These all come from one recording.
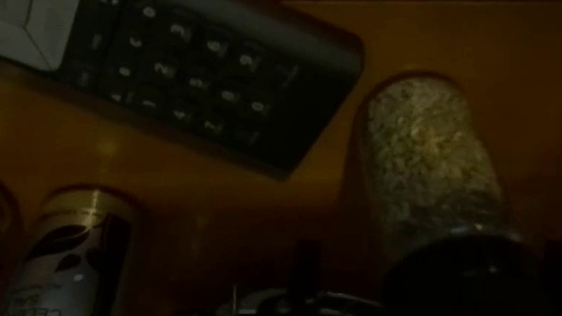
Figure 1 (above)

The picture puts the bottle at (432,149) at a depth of 16.7cm.
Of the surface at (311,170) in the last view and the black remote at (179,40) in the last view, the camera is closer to the black remote at (179,40) in the last view.
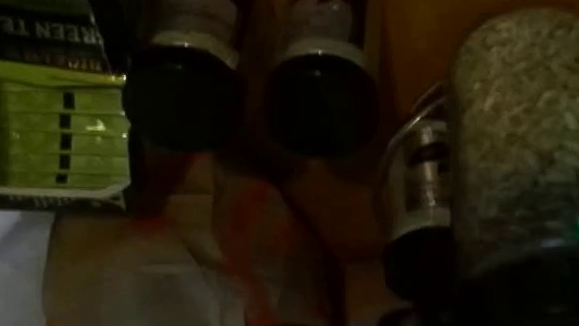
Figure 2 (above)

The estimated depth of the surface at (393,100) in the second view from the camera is 40.0cm.
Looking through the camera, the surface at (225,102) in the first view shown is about 17.5cm away.
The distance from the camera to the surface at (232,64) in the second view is 29.6cm.
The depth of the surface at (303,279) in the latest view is 41.0cm.
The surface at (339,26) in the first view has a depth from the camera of 18.2cm.
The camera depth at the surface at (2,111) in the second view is 36.6cm.
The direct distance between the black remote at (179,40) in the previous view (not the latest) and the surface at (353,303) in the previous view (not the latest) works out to 16.6cm.
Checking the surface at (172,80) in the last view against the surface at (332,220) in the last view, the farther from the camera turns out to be the surface at (332,220) in the last view.
